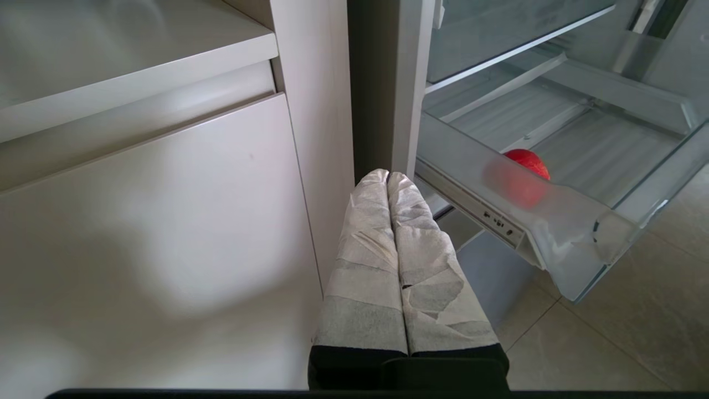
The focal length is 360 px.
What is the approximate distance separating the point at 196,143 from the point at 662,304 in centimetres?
164.4

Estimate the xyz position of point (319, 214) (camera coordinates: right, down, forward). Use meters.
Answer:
(-0.037, 0.011, 0.430)

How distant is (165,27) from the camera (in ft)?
0.895

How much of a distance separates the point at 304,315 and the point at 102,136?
0.384m

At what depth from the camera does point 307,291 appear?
51.3cm

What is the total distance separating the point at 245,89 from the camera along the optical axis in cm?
28.7

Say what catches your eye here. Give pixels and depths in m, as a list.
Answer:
- white cabinet [167,221]: 0.308 m

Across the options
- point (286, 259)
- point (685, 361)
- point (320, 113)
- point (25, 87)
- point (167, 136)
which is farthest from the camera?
point (685, 361)

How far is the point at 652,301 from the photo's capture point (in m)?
1.304

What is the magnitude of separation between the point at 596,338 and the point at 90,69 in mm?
1484

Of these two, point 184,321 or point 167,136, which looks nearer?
point 167,136

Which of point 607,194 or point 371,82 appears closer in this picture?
point 371,82

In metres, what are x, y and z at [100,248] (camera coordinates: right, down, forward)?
(-0.194, 0.034, 0.285)

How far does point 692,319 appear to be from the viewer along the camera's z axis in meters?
1.260

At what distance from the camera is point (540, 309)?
1.276m

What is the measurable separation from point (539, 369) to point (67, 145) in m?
1.319

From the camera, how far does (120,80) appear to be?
22.8cm

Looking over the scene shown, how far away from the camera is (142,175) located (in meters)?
0.272
